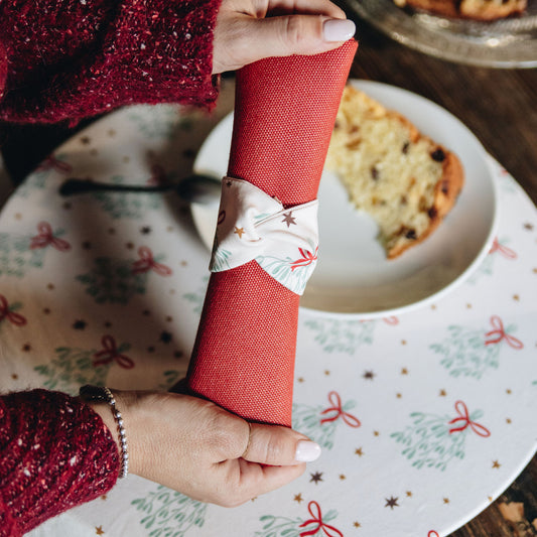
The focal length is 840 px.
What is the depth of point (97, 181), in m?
0.641
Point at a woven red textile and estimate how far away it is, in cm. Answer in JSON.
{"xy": [290, 176], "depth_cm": 50.4}
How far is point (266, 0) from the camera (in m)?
0.508
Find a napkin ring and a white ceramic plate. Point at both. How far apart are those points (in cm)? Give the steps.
Napkin ring: at (265, 235), depth ≈ 49.0 cm
White ceramic plate: at (358, 247), depth ≈ 61.5 cm
Gap in the image plane ≈ 6.8 cm
Depth gap = 61.5 - 49.0 = 12.5 cm
Straight-line distance = √(gap in the image plane² + depth gap²) = √(6.8² + 12.5²) = 14.2 cm
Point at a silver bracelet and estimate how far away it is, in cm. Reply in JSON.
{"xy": [111, 400], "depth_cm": 48.7}
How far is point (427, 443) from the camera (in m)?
0.526
